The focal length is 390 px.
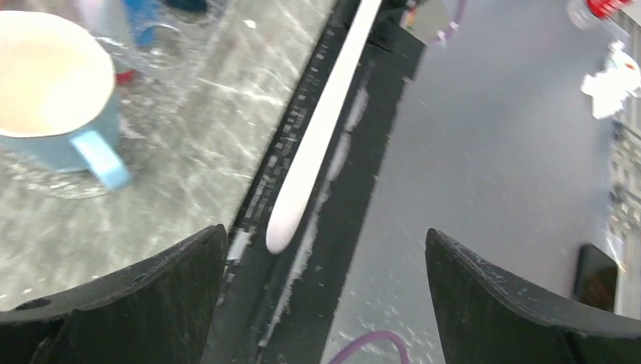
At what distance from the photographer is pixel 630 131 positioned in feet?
2.079

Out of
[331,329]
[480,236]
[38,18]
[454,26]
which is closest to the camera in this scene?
[38,18]

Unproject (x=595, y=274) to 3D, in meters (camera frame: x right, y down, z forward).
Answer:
(0.382, 0.128, 0.513)

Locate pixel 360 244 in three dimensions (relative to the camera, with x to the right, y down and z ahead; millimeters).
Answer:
(42, 66, 408)

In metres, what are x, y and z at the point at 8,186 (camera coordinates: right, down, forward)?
(-0.246, 0.004, 0.319)

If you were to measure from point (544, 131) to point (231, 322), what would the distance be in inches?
20.16

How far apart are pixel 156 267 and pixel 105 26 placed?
24.9cm

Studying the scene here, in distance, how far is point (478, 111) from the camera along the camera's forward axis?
1.726 feet

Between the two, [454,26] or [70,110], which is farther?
[454,26]

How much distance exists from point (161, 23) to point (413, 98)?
294 mm

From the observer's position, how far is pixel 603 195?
581mm

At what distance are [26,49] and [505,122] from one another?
0.531 metres

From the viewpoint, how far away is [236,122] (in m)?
0.401

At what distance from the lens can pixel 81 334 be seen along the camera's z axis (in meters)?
0.067

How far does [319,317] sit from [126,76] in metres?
0.290

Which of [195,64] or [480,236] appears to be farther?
[480,236]

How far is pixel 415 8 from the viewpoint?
53.2 cm

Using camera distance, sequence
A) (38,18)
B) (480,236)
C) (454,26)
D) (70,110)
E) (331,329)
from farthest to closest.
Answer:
1. (454,26)
2. (480,236)
3. (331,329)
4. (70,110)
5. (38,18)

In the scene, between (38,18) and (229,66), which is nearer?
(38,18)

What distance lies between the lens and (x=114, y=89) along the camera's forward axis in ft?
0.860

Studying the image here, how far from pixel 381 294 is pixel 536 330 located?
354 mm

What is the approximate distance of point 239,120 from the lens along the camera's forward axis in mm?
402

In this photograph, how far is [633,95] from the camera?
676 mm
